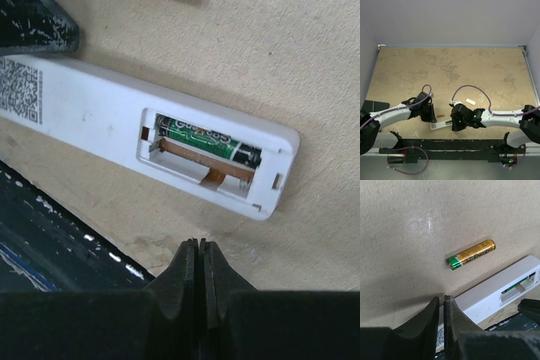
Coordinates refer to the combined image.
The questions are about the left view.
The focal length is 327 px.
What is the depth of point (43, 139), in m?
0.19
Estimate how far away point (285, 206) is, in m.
0.14
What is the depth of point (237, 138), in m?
0.12
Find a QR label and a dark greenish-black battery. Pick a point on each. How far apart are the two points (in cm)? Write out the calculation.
QR label: at (20, 79), depth ≈ 14.9 cm
Dark greenish-black battery: at (207, 140), depth ≈ 13.2 cm
Difference across the image ≈ 9.1 cm
Depth difference = 14.9 - 13.2 = 1.7 cm
Total distance = sqrt(difference across the image^2 + depth difference^2) = sqrt(9.1^2 + 1.7^2) = 9.3 cm
